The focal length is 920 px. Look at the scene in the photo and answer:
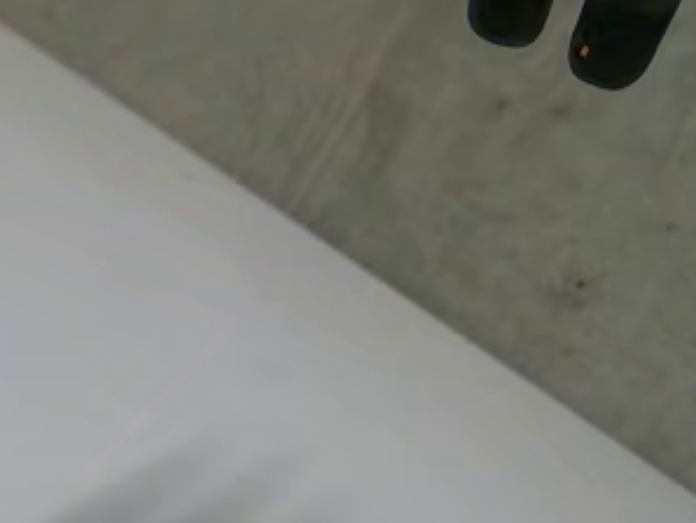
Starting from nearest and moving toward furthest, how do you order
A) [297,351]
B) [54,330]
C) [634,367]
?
1. [54,330]
2. [297,351]
3. [634,367]

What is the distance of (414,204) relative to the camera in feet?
2.250

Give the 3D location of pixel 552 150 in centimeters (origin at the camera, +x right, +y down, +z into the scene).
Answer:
(13.6, -7.5, 64.9)

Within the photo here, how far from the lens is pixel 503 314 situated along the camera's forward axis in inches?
26.50

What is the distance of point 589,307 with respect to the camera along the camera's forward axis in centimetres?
65.3

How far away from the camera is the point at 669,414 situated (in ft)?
2.113

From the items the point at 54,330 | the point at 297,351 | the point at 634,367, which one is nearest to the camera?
the point at 54,330

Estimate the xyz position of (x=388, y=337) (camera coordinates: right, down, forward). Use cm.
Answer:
(2.5, 4.8, 58.9)

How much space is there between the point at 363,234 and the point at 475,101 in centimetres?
12.6

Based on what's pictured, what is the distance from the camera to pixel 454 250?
2.230 feet

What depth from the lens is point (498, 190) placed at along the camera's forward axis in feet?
2.180

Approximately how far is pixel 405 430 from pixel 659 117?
0.288 metres

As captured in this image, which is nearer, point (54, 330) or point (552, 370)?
point (54, 330)

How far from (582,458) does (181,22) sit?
1.455 ft

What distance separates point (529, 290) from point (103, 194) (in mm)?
304

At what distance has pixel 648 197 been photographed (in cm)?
63.2

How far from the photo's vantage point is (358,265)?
2.278 feet

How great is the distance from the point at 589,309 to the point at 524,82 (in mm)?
161

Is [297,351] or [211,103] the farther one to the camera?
[211,103]

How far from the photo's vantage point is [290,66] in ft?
2.314

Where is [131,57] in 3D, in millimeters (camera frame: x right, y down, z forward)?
(-179, -169, 751)

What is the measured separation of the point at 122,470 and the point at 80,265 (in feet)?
0.471
